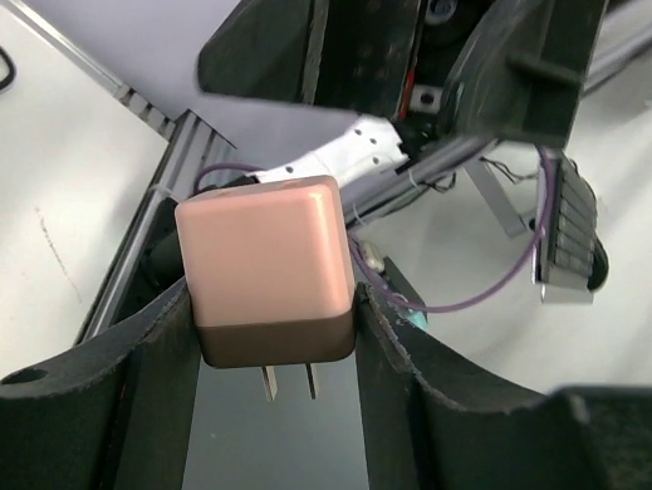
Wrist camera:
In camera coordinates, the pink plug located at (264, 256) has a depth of 0.11 m.
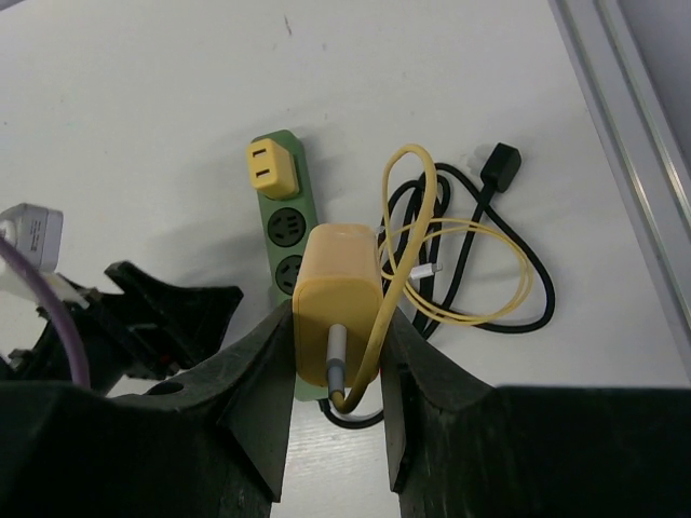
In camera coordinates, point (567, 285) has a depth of 0.37 m.
